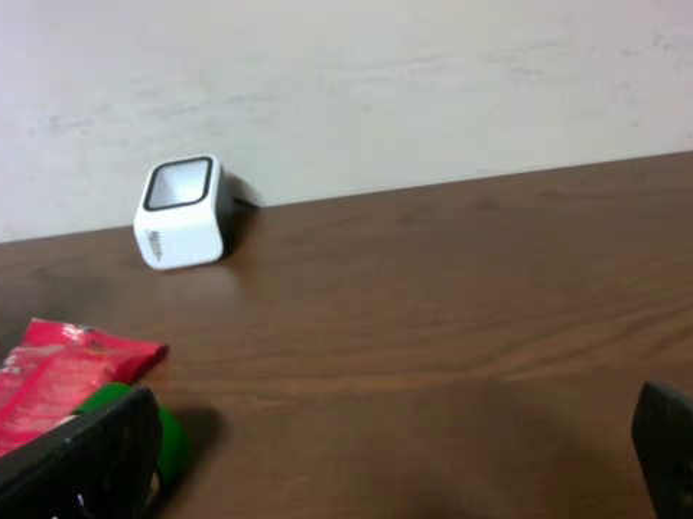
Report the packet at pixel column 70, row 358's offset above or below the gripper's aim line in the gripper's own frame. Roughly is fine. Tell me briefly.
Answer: Go 14 cm down.
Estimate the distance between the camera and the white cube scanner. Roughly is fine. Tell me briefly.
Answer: 48 cm, roughly.
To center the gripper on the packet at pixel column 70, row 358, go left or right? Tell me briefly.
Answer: Left, no doubt.
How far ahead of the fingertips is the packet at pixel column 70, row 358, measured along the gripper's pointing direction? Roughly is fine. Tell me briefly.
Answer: 21 cm forward.
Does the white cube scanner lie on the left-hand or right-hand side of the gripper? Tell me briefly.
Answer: Pretty sure it's left.
